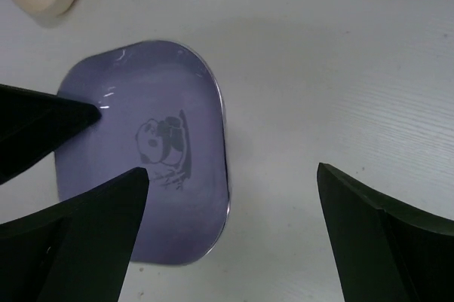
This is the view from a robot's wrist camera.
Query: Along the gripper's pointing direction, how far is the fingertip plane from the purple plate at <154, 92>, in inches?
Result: The purple plate at <154, 92> is 3.3 inches ahead.
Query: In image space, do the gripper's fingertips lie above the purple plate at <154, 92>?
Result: No.
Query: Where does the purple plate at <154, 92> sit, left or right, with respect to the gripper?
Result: Left, no doubt.
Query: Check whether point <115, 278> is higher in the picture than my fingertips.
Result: No.
